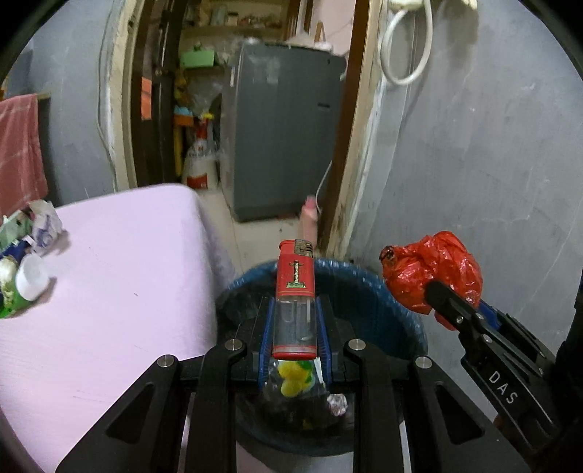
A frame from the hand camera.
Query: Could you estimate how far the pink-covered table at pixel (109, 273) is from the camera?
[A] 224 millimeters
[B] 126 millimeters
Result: B
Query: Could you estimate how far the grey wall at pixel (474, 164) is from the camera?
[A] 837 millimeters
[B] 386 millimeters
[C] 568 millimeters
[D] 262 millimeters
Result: B
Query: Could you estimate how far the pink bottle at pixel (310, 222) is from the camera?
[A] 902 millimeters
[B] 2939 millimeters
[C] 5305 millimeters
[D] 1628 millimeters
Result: A
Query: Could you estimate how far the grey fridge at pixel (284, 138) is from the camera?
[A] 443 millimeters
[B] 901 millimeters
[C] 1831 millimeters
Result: B
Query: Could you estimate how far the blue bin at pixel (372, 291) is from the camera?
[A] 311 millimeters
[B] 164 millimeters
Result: A
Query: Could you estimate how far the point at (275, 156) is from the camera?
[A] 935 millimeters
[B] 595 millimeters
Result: A
